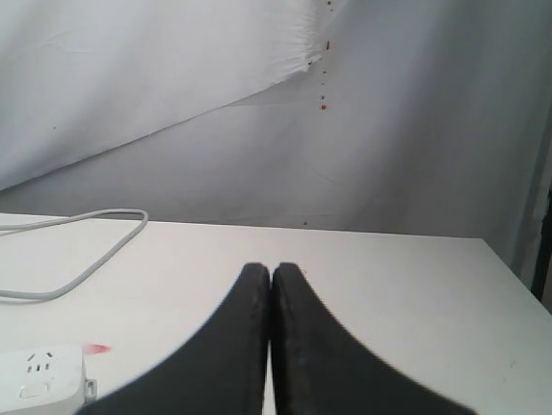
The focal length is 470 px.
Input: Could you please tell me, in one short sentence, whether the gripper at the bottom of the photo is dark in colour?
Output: Yes, the gripper is dark.
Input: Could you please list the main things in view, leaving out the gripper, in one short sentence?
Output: There is a white tabletop, a grey cable, a white box with small slots, and a pale sheet hanging behind.
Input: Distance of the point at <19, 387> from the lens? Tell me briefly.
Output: Looks like 13.7 in.
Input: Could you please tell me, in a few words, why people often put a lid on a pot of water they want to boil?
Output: To keep the heat in
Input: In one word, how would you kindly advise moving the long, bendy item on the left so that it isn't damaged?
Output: Gently
